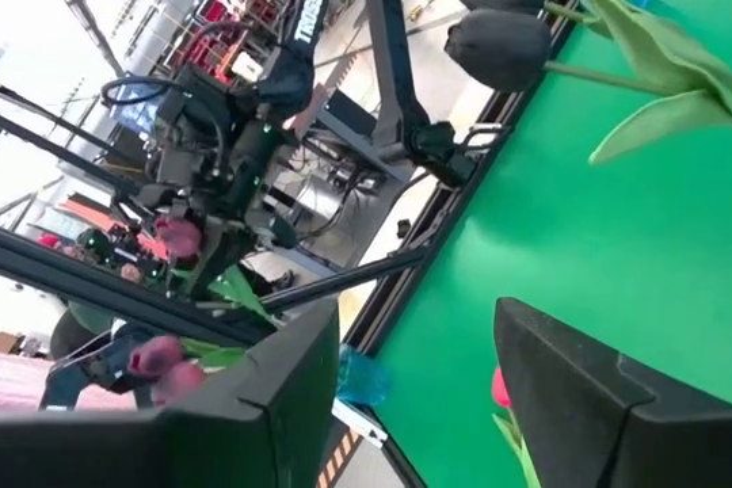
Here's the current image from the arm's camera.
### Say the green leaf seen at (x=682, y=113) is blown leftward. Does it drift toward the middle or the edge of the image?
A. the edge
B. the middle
B

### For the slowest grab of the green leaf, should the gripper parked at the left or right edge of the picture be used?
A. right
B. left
B

